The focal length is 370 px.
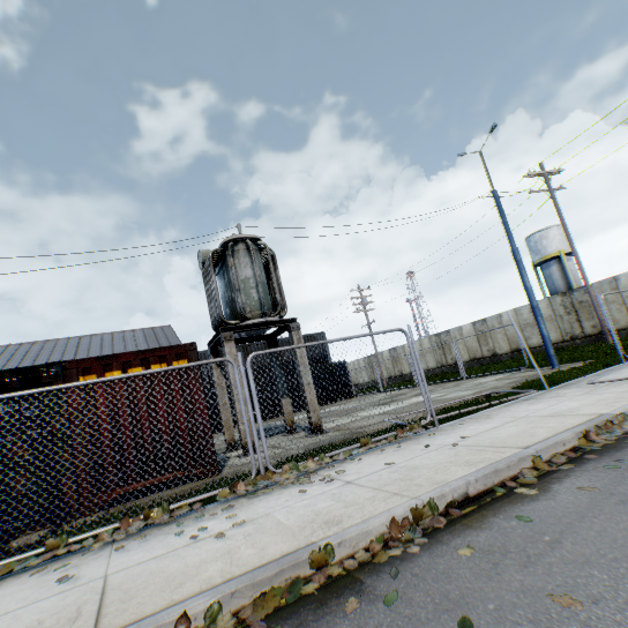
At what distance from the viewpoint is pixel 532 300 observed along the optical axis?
1504cm

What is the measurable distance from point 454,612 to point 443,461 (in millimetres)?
2860

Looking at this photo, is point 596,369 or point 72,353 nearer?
point 596,369

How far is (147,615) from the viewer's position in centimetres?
266

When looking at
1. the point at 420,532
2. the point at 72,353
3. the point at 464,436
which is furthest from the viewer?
the point at 72,353

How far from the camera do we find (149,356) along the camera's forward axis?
8.03 metres

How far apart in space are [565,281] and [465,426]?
41.0m

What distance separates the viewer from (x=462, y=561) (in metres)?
2.81

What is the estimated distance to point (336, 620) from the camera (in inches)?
95.9

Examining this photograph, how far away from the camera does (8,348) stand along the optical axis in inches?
1992

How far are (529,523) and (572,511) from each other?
40 cm

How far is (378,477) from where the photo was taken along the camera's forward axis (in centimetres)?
493

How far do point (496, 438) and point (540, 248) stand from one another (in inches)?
1679

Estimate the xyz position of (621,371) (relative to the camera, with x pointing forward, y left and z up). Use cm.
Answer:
(959, -791, -150)

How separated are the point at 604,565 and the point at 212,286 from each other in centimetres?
1084

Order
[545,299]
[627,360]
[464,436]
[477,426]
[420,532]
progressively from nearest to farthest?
1. [420,532]
2. [464,436]
3. [477,426]
4. [627,360]
5. [545,299]

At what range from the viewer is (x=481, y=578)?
2.54 metres

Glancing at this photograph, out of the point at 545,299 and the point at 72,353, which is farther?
the point at 72,353

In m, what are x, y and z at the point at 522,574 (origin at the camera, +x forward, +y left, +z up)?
(2.49, -1.42, -1.78)

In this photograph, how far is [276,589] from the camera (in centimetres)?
290

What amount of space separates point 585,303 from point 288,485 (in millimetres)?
23217

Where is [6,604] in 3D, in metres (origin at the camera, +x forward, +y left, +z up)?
(3.47, 2.99, -2.83)

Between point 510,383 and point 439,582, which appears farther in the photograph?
point 510,383
